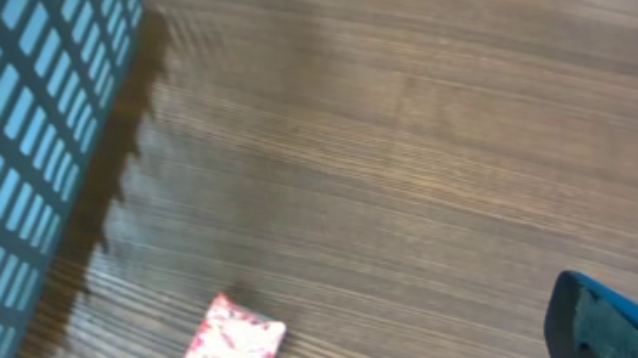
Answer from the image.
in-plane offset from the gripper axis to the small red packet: left 2.4 cm; down 22.3 cm
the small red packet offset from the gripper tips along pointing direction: 17.5 cm
